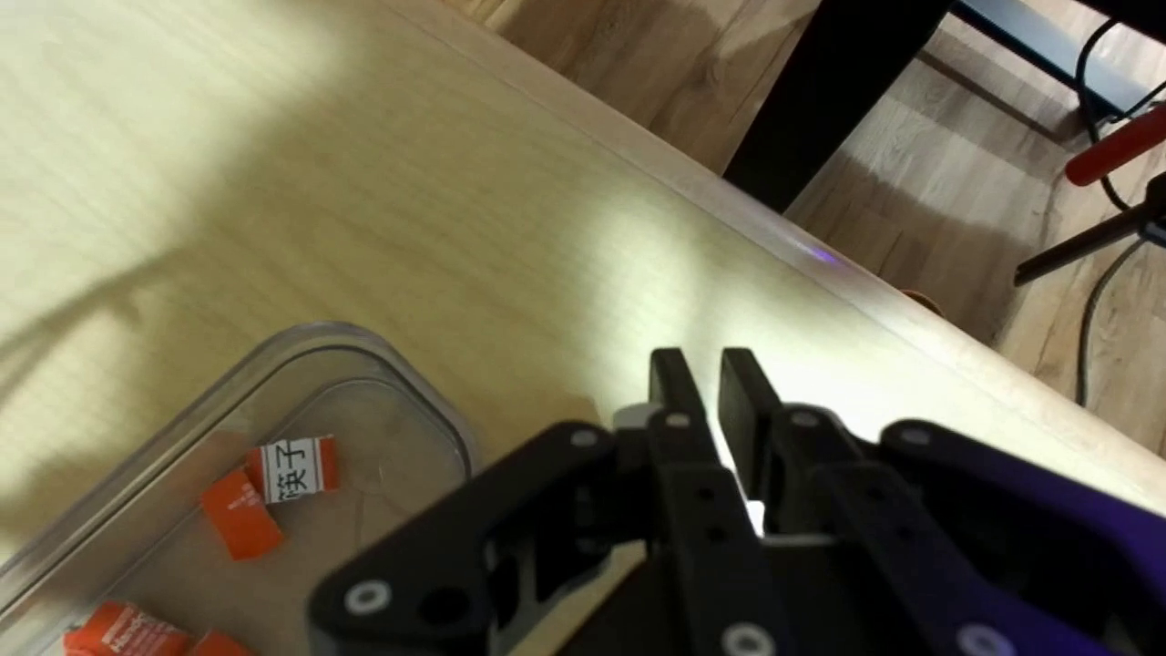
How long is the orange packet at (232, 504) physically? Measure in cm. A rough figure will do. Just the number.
3
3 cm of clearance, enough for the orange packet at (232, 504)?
Yep
